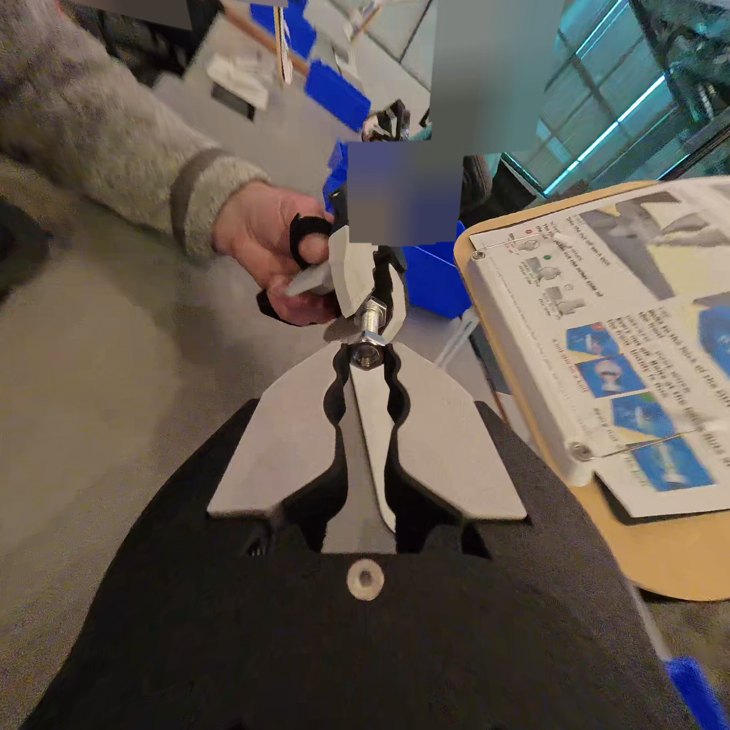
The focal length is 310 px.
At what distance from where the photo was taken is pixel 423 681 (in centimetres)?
4.0

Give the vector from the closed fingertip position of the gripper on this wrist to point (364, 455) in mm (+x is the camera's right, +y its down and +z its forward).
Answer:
(-1, 101, 169)

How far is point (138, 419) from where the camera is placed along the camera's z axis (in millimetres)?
220

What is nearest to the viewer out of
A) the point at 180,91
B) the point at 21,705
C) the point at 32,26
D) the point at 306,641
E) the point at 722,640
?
the point at 306,641

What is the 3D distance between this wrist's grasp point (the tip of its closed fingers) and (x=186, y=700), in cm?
12.0

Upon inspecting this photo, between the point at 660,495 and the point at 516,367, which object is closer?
the point at 660,495

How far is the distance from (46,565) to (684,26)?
247.91 inches

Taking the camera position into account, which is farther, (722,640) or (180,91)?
(722,640)

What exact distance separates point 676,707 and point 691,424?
22.7cm

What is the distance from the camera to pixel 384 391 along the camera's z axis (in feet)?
1.236

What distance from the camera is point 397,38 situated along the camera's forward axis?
12.392ft

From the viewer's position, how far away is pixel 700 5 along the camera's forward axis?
300.7cm

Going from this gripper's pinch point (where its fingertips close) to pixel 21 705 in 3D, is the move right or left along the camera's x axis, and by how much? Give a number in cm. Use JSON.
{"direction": "left", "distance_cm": 15.3}

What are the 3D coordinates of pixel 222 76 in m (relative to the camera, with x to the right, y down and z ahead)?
(-0.425, -0.858, 0.911)

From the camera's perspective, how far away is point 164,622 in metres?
0.045

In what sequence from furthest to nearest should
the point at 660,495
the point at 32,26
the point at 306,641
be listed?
the point at 32,26 > the point at 660,495 > the point at 306,641

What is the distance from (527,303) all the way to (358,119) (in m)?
1.532

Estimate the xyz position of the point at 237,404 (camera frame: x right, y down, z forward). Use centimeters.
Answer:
(-11.1, 3.5, 26.7)

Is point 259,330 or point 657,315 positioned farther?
point 259,330

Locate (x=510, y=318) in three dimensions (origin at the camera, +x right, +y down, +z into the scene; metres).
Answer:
(0.115, -0.037, 0.242)

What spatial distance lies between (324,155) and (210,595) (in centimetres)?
119.5

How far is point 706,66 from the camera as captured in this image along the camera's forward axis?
3.565 meters

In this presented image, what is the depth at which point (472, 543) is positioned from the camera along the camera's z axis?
0.205ft

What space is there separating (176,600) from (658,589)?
231mm

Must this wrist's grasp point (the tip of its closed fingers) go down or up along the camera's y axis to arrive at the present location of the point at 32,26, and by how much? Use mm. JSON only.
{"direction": "up", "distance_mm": 231}

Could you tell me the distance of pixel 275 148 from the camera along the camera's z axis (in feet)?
1.938

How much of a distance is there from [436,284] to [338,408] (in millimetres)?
442
